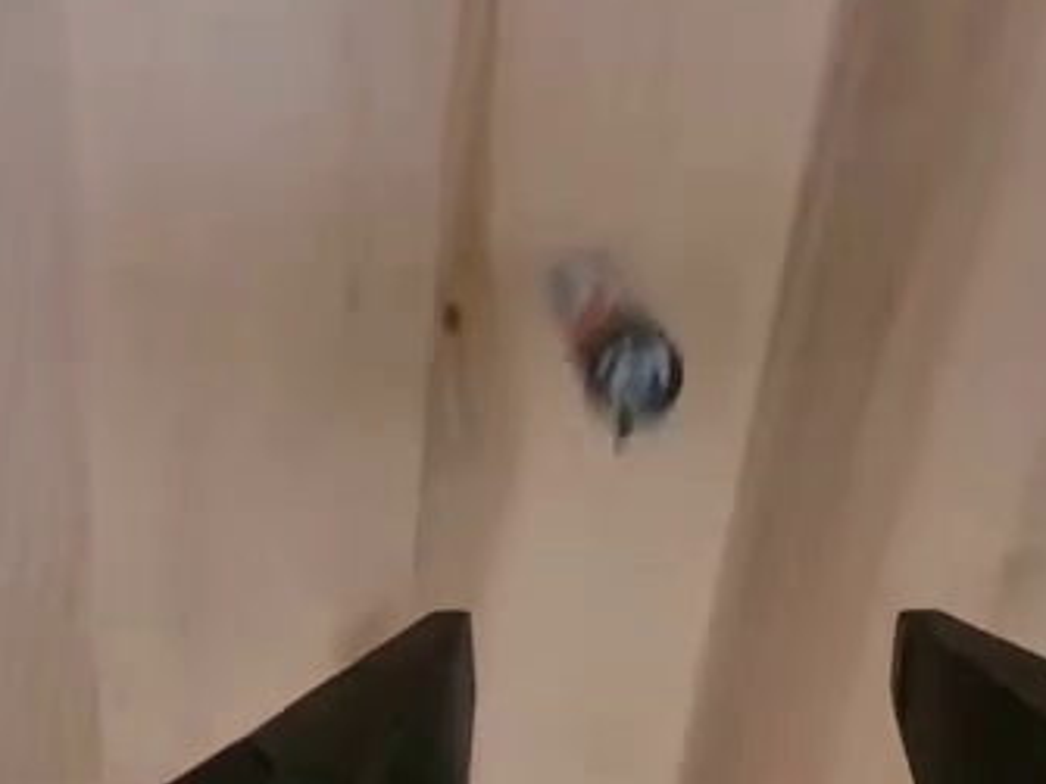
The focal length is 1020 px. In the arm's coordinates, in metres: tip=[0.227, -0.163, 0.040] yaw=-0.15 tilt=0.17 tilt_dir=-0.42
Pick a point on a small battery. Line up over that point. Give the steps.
Small battery: pixel (622, 348)
Going straight down, the gripper lands at: (607, 493)
Gap right in the image: about 0.003 m
Gap up in the image: about 0.023 m
Image right, in the arm's axes = (cos(yaw), sin(yaw)) = (cos(-0.15), sin(-0.15)) = (0.989, -0.149)
Image up, in the arm's axes = (-sin(yaw), cos(yaw)) = (0.149, 0.989)
Move = gap right * image right + gap up * image up = 0.003 * (0.989, -0.149) + 0.023 * (0.149, 0.989) = (0.006, 0.022) m
Goal = tip + move = (0.227, -0.163) + (0.006, 0.022) = (0.233, -0.141) m
Distance to move = sqrt(0.006^2 + 0.022^2) = 0.023 m
Lined up before the move (within 0.02 m)? 0.023 >= 0.02, so no
